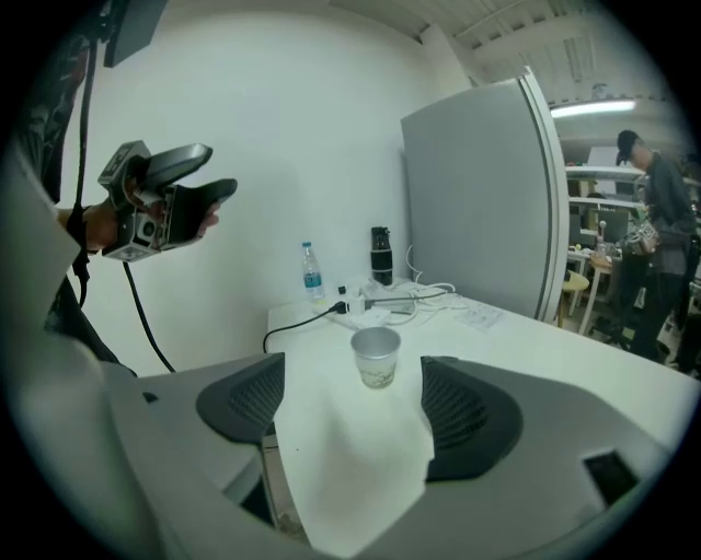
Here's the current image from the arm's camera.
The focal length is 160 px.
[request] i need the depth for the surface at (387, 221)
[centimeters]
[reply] 72.5
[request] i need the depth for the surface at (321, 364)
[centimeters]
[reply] 30.2
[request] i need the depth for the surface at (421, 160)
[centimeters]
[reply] 53.0
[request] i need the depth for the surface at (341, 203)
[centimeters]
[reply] 62.4
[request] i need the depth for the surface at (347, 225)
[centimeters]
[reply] 65.3
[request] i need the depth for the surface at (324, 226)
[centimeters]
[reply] 61.5
